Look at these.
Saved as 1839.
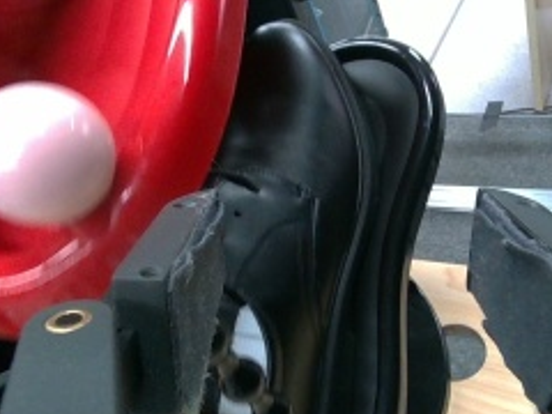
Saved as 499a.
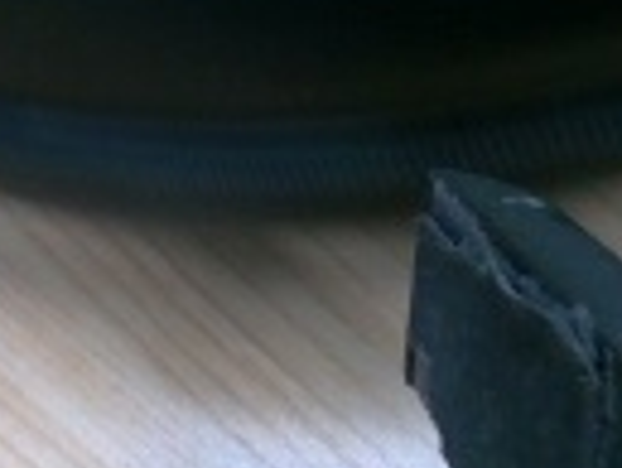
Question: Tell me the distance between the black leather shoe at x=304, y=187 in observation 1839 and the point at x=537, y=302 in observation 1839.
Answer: about 0.197 metres

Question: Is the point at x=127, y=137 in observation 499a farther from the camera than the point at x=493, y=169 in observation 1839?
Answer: nope

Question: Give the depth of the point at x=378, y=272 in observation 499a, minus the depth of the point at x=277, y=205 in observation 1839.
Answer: -0.085 metres

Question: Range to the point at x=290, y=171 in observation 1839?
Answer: about 0.272 metres

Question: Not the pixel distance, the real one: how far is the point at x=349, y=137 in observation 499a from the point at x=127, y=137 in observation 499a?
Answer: about 0.032 metres

